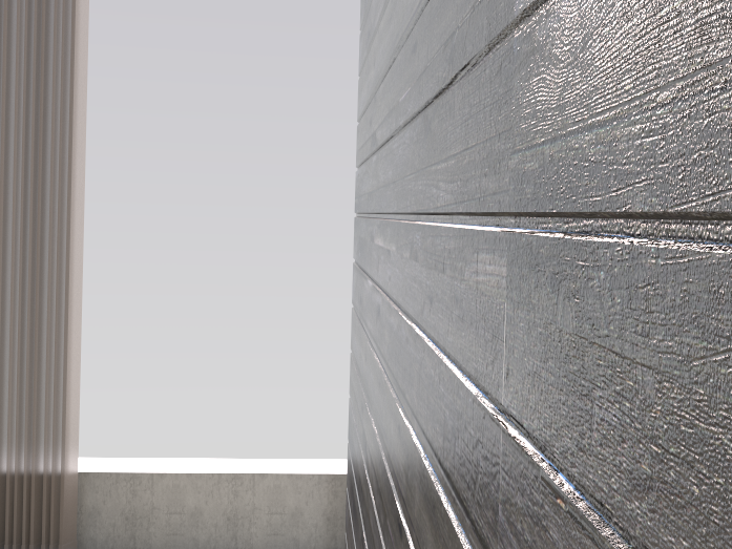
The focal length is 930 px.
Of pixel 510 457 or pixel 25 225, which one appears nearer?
pixel 510 457

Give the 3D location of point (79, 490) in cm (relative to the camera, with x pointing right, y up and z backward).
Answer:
(-94, -71, -312)

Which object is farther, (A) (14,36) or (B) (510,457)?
(A) (14,36)

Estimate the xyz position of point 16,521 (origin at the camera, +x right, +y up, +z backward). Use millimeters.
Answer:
(-1115, -786, -3036)

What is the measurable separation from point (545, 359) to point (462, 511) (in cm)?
29

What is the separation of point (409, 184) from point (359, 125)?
126cm

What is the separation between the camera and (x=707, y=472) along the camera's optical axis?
0.99ft

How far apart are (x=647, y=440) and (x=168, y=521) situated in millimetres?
2991

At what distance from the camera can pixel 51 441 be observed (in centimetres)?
305

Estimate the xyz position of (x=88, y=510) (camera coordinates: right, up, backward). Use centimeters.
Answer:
(-91, -78, -313)

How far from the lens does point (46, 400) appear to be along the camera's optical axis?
119 inches

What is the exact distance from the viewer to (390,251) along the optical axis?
1454mm

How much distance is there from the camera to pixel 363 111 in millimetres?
2299

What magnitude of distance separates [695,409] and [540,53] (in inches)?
10.9

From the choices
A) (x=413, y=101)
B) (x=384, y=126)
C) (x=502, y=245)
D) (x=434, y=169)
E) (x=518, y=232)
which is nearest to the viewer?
(x=518, y=232)

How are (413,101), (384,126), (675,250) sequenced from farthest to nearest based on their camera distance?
(384,126) → (413,101) → (675,250)

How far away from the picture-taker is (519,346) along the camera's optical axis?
57 centimetres

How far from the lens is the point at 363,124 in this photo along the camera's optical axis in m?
2.24

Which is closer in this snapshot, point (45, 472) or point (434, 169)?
point (434, 169)

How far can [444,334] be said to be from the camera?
2.85 feet

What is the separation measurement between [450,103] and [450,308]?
0.63ft

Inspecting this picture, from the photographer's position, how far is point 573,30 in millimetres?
460

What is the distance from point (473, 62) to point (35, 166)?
98.0 inches
